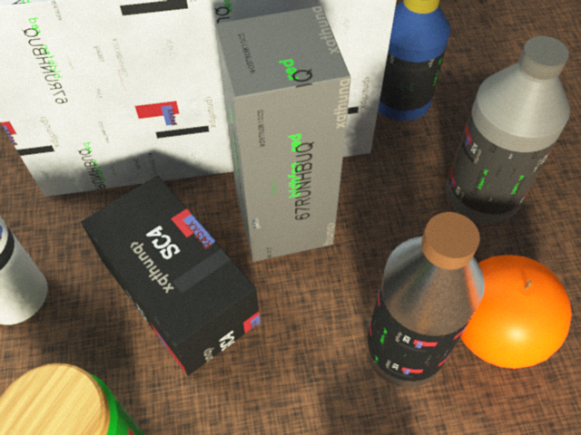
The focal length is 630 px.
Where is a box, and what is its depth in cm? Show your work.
Location: (174, 273)
Edge pixels: (121, 197), (230, 344)
Size in pixels = √((230 - 121)² + (344 - 197)²) = 183 px
Real size ≈ 14.4 cm
Depth = focal length · real size / size in pixels = 630 · 14.4 / 183 = 49.6 cm
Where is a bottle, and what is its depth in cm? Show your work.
Location: (510, 133)
Edge pixels: (473, 107), (551, 150)
Size in pixels = √((551 - 473)² + (150 - 107)²) = 89 px
Real size ≈ 6.9 cm
Depth = focal length · real size / size in pixels = 630 · 6.9 / 89 = 48.8 cm
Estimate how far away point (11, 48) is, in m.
0.44
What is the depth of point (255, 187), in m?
0.45
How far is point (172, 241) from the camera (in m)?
0.48
